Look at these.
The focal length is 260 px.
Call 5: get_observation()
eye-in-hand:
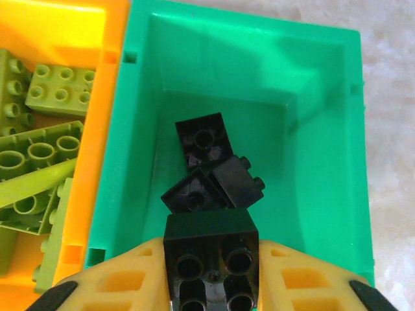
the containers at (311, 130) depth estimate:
15.8 cm
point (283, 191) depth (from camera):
18.7 cm
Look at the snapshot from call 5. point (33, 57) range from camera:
16.8 cm
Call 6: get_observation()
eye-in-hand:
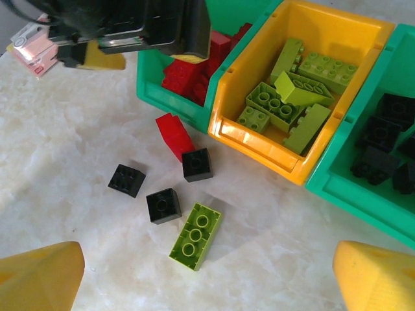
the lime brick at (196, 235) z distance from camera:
27.5 cm
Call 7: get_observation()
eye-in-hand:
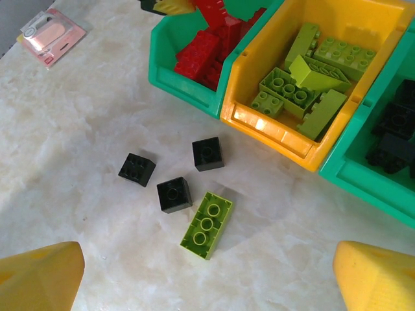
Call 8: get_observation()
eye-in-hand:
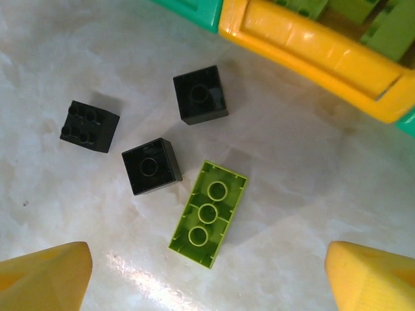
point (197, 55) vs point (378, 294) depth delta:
13.3 cm
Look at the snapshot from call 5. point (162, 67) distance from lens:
16.5 cm
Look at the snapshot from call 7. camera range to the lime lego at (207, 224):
27.1 cm
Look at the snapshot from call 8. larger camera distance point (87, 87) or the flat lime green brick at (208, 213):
Point (87, 87)
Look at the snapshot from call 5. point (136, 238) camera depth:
14.8 cm
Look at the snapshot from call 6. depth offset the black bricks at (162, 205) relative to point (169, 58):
-6.3 cm
